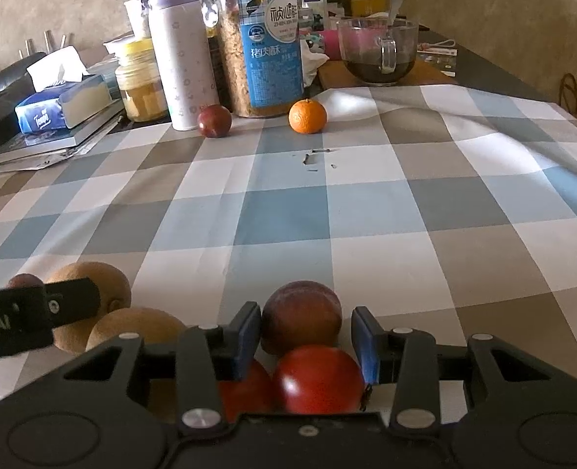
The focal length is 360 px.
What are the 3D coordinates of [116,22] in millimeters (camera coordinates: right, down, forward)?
(-782, -928, 1295)

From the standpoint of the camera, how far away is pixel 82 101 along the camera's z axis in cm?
46.4

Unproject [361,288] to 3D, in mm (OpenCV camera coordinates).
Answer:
(40, 29, 196)

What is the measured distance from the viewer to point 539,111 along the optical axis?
1.188ft

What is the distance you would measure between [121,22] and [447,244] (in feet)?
5.459

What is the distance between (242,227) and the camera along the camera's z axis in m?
0.253

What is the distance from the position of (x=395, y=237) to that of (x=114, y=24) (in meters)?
1.659

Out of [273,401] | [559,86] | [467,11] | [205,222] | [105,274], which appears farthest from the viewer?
[559,86]

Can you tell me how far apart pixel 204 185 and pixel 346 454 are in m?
0.277

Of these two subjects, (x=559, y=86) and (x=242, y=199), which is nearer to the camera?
(x=242, y=199)

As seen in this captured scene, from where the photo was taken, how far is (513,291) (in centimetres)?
17.5

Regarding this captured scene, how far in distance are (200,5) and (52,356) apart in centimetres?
36.5

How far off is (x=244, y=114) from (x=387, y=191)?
21.8 cm

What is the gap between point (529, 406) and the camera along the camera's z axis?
51 mm

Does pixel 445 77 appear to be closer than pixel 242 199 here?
No

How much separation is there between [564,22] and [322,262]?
180.4 cm

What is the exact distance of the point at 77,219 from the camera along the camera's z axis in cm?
29.4

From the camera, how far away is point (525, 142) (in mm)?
301

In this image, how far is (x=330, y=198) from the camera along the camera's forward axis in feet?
0.876

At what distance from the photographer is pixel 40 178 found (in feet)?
1.267

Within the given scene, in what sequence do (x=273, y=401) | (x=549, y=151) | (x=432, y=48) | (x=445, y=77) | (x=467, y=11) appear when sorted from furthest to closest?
(x=467, y=11)
(x=432, y=48)
(x=445, y=77)
(x=549, y=151)
(x=273, y=401)

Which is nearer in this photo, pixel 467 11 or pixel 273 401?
pixel 273 401

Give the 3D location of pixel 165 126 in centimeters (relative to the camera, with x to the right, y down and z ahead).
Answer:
(-16.1, -13.9, 44.2)
